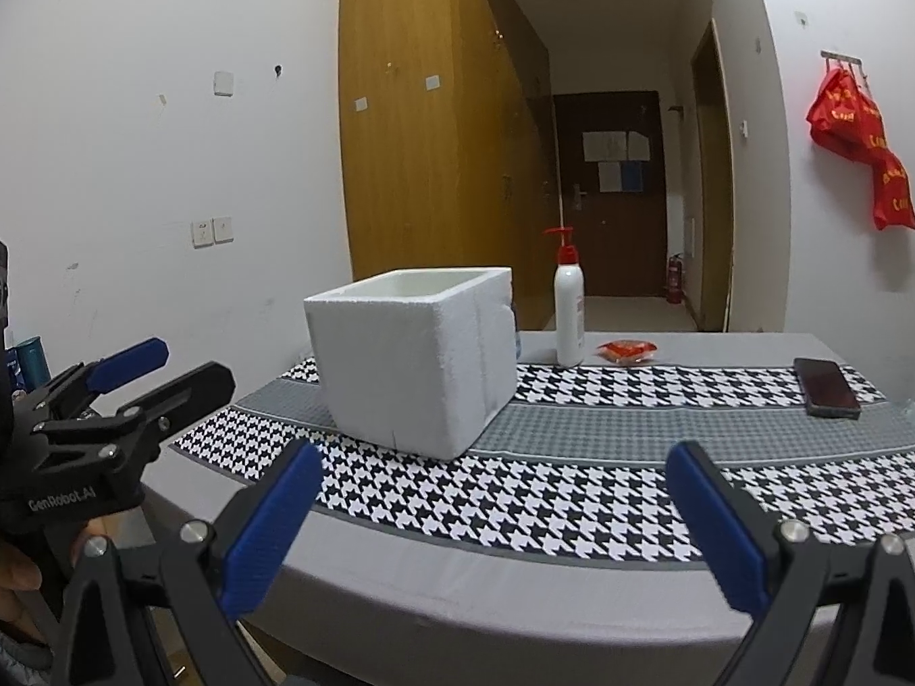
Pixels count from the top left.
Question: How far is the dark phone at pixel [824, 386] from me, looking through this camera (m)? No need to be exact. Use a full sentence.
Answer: From the lens, the dark phone at pixel [824, 386] is about 0.40 meters away.

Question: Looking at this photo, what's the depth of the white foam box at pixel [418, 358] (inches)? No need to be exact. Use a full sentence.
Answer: The depth of the white foam box at pixel [418, 358] is 14 inches.

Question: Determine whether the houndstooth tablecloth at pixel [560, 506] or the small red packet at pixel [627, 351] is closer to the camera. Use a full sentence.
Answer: Between the houndstooth tablecloth at pixel [560, 506] and the small red packet at pixel [627, 351], the lens is nearest to the houndstooth tablecloth.

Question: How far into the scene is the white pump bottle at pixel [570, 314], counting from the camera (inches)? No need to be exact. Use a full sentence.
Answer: The white pump bottle at pixel [570, 314] appears at a camera distance of 23 inches.

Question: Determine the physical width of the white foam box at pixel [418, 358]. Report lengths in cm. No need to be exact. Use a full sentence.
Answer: The true width of the white foam box at pixel [418, 358] is 23 centimeters.

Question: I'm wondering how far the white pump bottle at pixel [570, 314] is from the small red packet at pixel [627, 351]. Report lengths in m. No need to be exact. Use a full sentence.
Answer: The distance from the small red packet at pixel [627, 351] to the white pump bottle at pixel [570, 314] is 0.10 meters.

